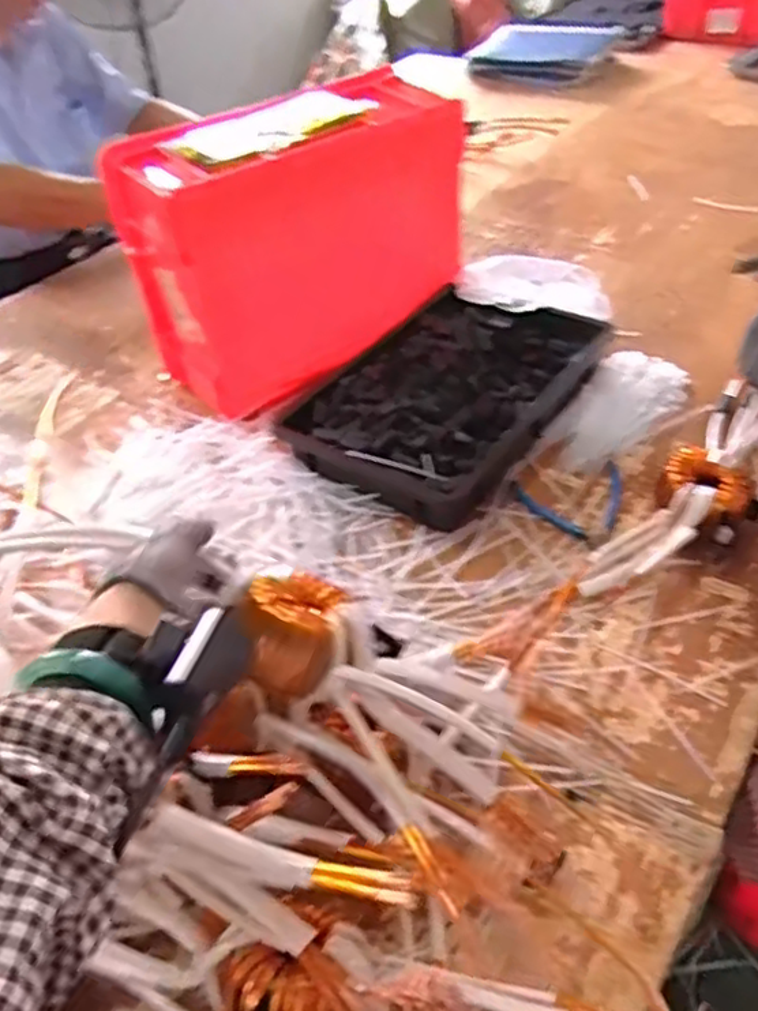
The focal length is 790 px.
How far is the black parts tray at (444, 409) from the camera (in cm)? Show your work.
Edge pixels: (277, 435), (608, 325)
Physical size ≈ 40.0 cm
Size in pixels = √((608 - 277)² + (435 - 325)²) = 349 px
Depth = focal length · physical size / size in pixels = 790 · 40.0 / 349 = 90.5 cm
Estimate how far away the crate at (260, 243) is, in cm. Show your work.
Edge pixels: (113, 228), (465, 130)
Physical size ≈ 43.9 cm
Size in pixels = √((465 - 113)² + (228 - 130)²) = 365 px
Depth = focal length · physical size / size in pixels = 790 · 43.9 / 365 = 95.0 cm
